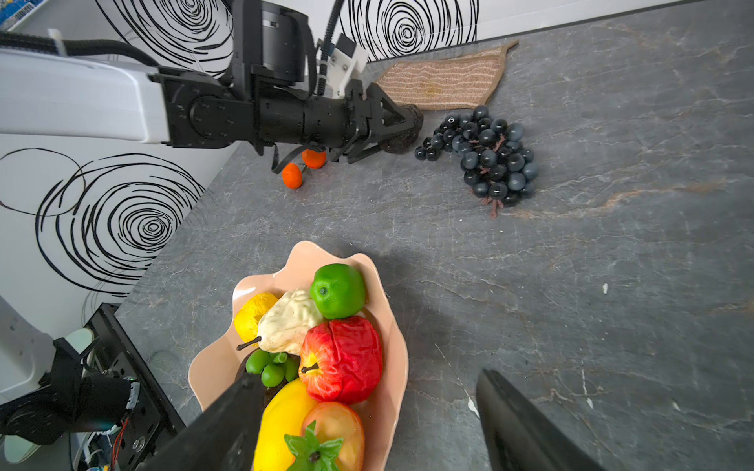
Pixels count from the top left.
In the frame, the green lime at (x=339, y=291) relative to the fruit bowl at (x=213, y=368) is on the right.
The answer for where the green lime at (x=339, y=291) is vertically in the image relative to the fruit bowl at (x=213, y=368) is up.
